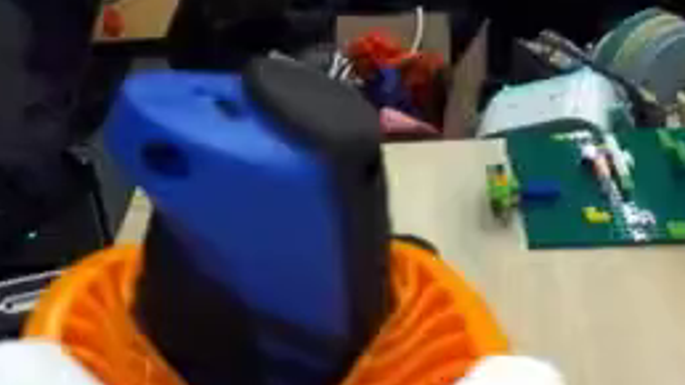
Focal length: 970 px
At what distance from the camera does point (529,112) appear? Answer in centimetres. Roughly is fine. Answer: Approx. 98 cm
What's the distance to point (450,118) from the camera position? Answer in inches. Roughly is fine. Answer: Approx. 44 in
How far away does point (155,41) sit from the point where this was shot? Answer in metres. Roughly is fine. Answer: Approx. 1.40 m
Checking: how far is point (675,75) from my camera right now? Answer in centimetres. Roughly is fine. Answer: Approx. 111 cm
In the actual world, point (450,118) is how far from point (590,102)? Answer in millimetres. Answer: Approx. 198 mm
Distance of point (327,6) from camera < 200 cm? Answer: No
